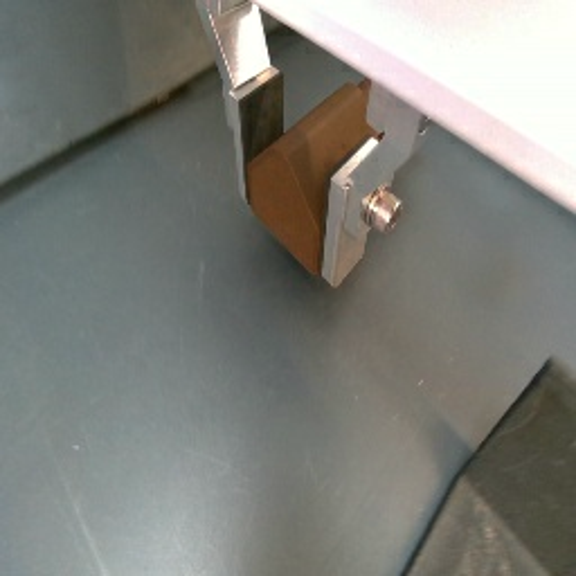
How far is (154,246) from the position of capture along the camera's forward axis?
0.165 metres

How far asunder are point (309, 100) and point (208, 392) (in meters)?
0.151

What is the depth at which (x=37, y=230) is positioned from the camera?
16.6 centimetres

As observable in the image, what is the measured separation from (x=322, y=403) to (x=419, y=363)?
0.043 m

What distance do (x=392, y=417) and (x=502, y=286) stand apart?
77mm

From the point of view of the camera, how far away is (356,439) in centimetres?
13.0

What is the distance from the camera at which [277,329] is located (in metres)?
0.148

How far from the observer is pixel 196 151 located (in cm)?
19.4

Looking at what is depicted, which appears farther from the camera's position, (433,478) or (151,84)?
(151,84)

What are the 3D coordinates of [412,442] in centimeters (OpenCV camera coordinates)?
(4.9, 4.3, 13.0)

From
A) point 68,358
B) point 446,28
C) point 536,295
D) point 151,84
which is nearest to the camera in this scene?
point 446,28

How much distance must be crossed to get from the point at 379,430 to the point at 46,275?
0.151 meters

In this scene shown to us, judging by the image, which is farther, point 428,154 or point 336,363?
point 428,154

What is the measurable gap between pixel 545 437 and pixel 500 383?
0.037 metres

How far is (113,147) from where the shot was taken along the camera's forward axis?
0.193 metres

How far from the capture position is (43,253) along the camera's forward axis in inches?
6.33

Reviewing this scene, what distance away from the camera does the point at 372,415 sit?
0.134m

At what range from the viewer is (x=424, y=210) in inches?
7.15

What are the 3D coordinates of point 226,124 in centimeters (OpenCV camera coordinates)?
(-3.2, -7.2, 20.5)

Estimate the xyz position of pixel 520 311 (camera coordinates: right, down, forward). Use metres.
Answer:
(0.108, 0.008, 0.157)

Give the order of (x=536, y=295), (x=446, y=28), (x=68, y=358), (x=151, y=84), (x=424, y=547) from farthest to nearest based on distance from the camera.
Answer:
1. (x=151, y=84)
2. (x=536, y=295)
3. (x=68, y=358)
4. (x=424, y=547)
5. (x=446, y=28)

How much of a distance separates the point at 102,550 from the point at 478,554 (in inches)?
4.70
